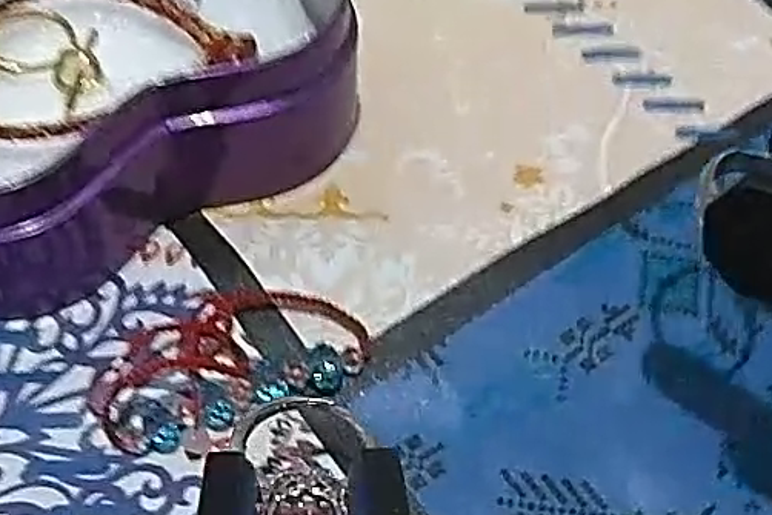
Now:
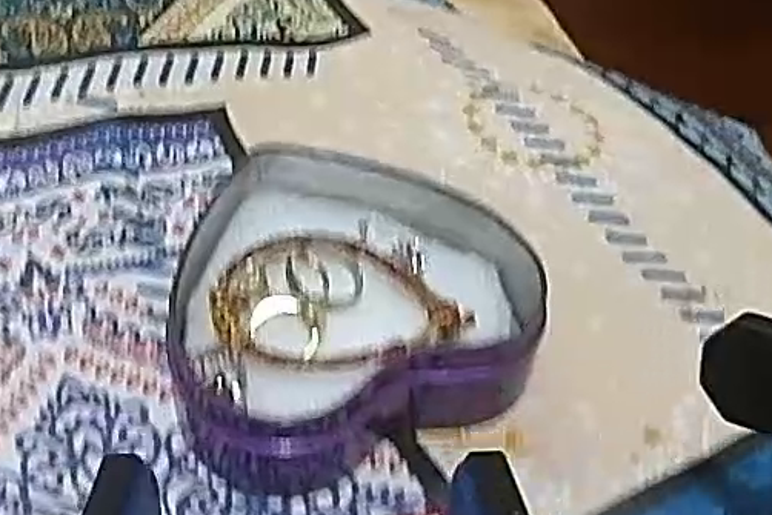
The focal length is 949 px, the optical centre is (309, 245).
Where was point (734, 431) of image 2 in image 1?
[647, 166]
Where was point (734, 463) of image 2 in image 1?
[649, 206]
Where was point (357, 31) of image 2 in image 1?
out of view
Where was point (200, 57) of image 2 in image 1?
out of view
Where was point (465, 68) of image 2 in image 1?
out of view
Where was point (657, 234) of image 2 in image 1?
out of view
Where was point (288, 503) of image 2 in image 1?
[35, 325]
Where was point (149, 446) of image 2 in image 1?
out of view
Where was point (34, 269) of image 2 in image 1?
out of view
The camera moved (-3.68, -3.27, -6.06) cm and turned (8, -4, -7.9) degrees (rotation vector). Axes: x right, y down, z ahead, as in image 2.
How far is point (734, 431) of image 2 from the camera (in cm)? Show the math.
Match in image 1: (647, 166)
Lens distortion: too large to triangulate
Estimated depth ≈ 24.1 cm
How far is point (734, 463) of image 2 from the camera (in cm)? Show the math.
Match in image 1: (649, 206)
Lens distortion: too large to triangulate
Estimated depth ≈ 23.4 cm
